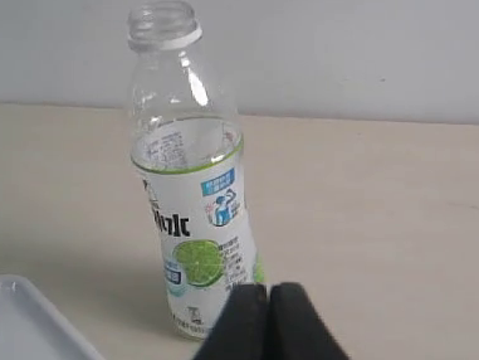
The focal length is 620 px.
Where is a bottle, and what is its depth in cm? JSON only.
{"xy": [192, 195], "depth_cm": 37.7}
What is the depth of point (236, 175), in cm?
39.1
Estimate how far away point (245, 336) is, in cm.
9.0
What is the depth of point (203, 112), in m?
0.370
